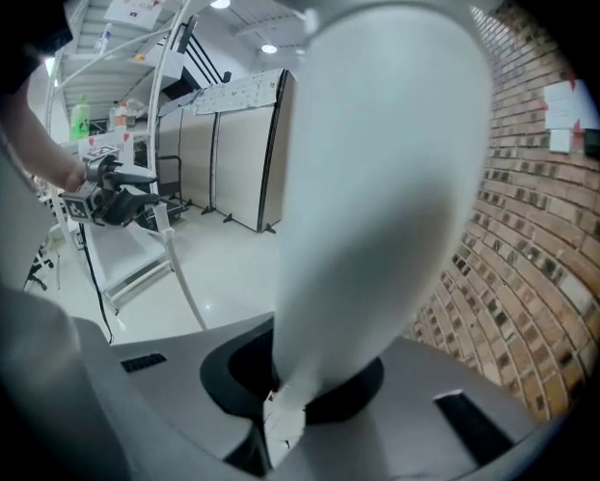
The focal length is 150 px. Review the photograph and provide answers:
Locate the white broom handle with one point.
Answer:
[375,188]

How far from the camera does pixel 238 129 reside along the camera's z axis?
1328mm

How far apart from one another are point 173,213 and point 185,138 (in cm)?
132.8

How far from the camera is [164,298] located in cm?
73.3

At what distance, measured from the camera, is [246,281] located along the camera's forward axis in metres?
1.101

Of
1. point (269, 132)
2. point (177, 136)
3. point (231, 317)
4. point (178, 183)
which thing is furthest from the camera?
point (177, 136)

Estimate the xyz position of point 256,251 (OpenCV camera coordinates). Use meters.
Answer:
(-0.452, 0.115, 1.455)

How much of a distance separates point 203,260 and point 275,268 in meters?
0.670

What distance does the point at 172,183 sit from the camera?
1.269 metres

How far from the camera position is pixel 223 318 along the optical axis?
2.606 feet

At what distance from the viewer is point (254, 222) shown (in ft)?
5.610

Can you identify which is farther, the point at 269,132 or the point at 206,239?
the point at 206,239

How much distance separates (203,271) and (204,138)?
181.2 centimetres

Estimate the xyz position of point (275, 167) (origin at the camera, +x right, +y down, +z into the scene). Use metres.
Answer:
(-0.270, -0.813, 1.505)

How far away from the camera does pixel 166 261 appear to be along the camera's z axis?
0.879 meters

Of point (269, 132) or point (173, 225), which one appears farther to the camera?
point (173, 225)

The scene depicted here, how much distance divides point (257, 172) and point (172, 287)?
1325mm

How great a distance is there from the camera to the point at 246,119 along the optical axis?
1237mm
